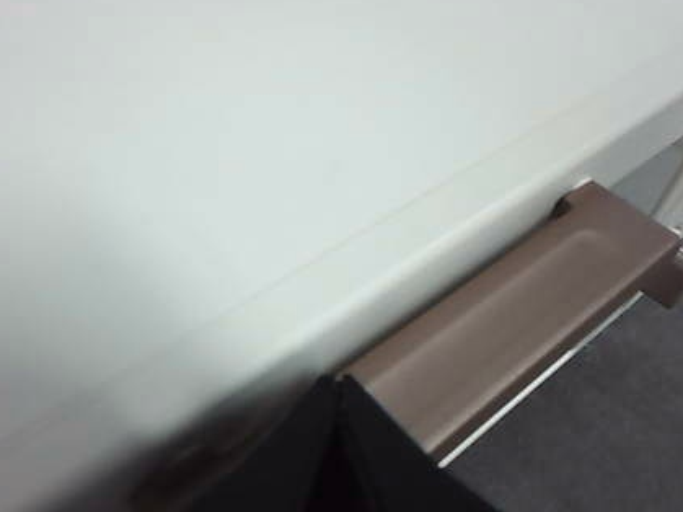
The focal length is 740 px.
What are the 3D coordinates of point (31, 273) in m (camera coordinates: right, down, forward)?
(-0.054, 0.003, 0.129)

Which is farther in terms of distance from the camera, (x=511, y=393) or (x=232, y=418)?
(x=511, y=393)

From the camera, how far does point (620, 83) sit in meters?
0.189

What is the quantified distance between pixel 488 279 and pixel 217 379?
0.069m

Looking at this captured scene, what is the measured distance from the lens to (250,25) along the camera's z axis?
0.606 feet

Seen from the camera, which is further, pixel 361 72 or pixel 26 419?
pixel 361 72

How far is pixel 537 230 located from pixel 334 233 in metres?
0.060

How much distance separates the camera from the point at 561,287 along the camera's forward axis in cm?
16.4

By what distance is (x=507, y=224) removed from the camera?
164 mm

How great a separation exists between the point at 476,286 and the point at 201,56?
0.274ft

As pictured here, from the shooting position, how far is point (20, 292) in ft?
0.413

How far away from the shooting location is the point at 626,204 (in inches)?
7.21

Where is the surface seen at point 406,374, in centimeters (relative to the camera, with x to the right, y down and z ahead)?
(1.3, 2.3, 14.4)

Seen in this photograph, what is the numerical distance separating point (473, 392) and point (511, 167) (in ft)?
0.168

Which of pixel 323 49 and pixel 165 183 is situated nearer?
pixel 165 183

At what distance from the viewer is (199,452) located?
0.124 m

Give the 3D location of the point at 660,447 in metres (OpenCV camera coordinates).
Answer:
(0.154, 0.092, 0.360)

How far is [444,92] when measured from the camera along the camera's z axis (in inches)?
6.98

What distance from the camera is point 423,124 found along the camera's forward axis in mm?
168

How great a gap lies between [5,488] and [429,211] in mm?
90

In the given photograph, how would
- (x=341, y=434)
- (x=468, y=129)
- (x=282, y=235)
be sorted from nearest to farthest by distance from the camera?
(x=341, y=434) → (x=282, y=235) → (x=468, y=129)

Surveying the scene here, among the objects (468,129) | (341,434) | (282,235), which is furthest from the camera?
(468,129)

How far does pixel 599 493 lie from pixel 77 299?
0.288m
